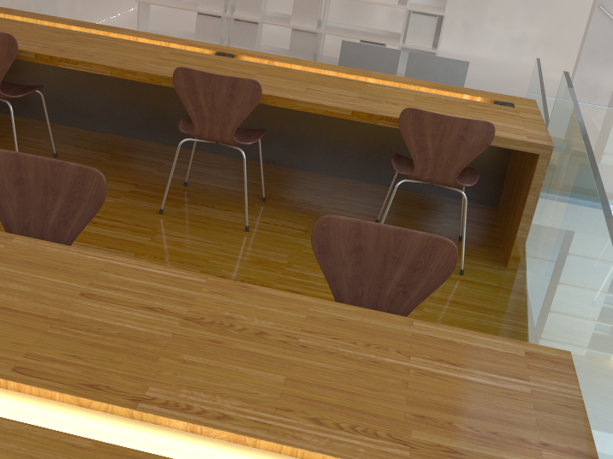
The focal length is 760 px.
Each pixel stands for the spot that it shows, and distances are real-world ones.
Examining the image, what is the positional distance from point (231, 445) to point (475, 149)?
208 centimetres

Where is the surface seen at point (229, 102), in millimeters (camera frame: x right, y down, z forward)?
(-325, -537, 3203)

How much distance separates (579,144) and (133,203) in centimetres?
196

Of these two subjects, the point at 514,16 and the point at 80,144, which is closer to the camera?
the point at 80,144

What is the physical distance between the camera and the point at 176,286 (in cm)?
176

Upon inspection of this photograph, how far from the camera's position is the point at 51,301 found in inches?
64.2

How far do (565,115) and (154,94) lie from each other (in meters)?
2.15

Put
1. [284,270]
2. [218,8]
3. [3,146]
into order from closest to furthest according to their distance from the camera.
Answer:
[284,270] → [3,146] → [218,8]

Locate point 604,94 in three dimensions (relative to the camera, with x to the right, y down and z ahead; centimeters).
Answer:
(346, -158, 890)

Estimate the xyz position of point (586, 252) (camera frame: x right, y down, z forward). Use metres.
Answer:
(0.81, 0.07, 2.20)

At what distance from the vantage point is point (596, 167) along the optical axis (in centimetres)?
246

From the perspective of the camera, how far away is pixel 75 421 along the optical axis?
4.40ft

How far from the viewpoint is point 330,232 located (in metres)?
2.03

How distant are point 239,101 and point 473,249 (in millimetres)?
1306

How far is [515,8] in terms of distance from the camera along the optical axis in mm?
10505

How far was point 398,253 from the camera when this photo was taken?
203 cm

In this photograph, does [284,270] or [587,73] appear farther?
[587,73]

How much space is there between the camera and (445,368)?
5.29 feet

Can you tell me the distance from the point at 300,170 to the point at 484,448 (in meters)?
2.92

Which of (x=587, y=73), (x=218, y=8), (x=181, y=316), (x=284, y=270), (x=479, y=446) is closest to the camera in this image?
(x=479, y=446)

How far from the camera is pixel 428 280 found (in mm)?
2029

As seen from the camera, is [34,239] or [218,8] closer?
[34,239]

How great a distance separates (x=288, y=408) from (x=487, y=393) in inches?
16.7
